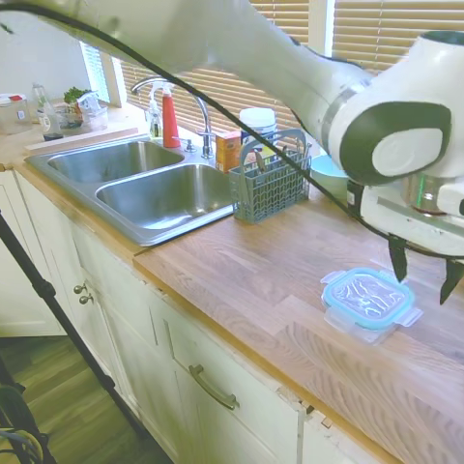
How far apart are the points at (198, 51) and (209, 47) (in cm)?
1.0
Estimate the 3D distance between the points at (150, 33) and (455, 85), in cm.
26.0
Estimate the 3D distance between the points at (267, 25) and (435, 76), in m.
0.167
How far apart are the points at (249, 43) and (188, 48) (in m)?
0.117
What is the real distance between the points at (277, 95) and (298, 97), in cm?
2.4
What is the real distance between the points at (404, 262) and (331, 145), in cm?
25.2
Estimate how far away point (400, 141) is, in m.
0.343
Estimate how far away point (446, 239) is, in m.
0.468
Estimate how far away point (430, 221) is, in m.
0.474
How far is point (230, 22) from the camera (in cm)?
28.7
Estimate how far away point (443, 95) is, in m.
0.346
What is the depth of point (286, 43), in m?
0.387
